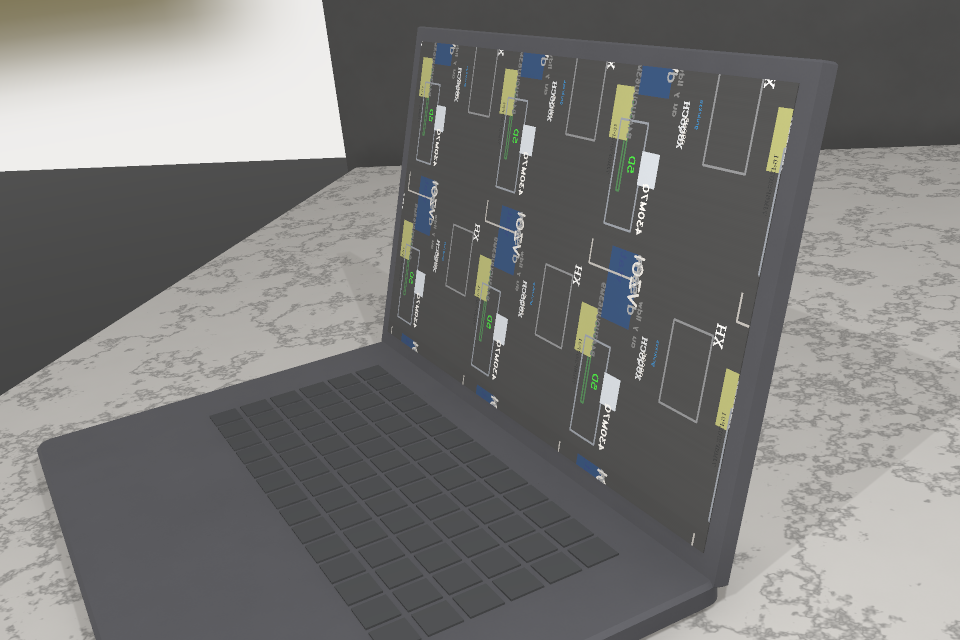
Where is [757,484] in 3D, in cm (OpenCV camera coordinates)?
(13.7, 8.1, 51.0)

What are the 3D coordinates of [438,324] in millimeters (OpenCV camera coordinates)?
(-25, 3, 632)

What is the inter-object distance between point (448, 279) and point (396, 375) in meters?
0.074

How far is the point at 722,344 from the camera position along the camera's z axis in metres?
0.416

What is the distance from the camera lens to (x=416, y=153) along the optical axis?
2.160 ft

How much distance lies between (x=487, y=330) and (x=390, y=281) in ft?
0.441

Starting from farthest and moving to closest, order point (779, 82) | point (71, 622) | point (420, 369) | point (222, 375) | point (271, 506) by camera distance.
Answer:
point (222, 375), point (420, 369), point (271, 506), point (71, 622), point (779, 82)

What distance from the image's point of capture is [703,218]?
16.77 inches

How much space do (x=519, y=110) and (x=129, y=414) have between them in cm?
32.2

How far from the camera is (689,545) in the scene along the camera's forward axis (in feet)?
1.426

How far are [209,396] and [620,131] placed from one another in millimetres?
322

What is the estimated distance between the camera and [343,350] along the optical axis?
2.392ft

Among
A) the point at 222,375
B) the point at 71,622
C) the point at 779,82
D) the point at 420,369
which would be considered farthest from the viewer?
the point at 222,375

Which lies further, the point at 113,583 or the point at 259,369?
the point at 259,369

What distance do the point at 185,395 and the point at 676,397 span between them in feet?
1.216

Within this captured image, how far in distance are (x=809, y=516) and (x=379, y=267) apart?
0.502 m

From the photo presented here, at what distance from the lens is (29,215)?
15.010 feet

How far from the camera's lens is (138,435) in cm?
60.7

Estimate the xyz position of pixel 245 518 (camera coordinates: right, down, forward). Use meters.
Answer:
(-0.115, 0.097, 0.507)

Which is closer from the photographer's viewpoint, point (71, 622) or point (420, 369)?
point (71, 622)

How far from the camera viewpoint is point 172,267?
3594mm

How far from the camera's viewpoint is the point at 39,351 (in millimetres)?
2950
